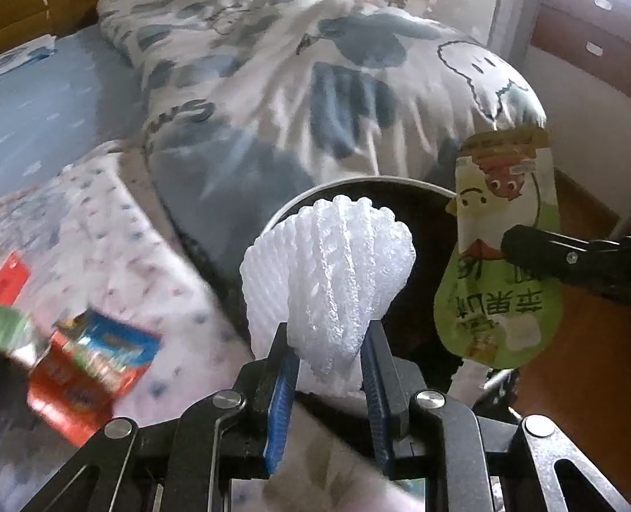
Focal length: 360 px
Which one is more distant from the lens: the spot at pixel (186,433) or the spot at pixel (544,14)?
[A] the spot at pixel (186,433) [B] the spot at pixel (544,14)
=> [B]
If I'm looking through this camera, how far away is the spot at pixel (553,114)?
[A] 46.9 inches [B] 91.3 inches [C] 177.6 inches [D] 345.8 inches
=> [A]
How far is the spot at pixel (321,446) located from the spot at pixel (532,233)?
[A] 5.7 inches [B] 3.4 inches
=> [A]
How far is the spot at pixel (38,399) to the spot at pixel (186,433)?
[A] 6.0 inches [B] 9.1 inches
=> [A]
